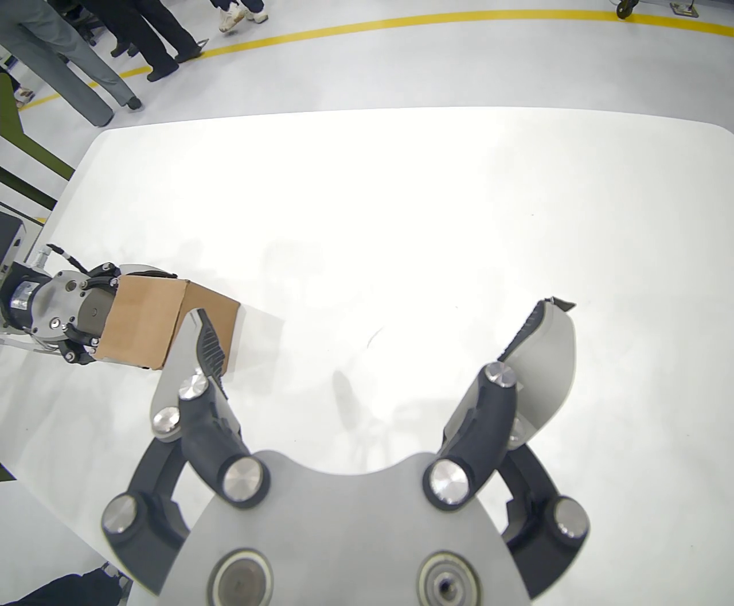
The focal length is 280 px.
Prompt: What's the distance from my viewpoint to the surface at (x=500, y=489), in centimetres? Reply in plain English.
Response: The surface at (x=500, y=489) has a depth from the camera of 20.5 cm.

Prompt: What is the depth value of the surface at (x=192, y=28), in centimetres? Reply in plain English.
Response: In this image, the depth of the surface at (x=192, y=28) is roughly 197.6 cm.

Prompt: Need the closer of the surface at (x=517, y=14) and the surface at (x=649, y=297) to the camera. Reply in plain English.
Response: In this photo, of the surface at (x=517, y=14) and the surface at (x=649, y=297), the one closer to the camera is the surface at (x=649, y=297).

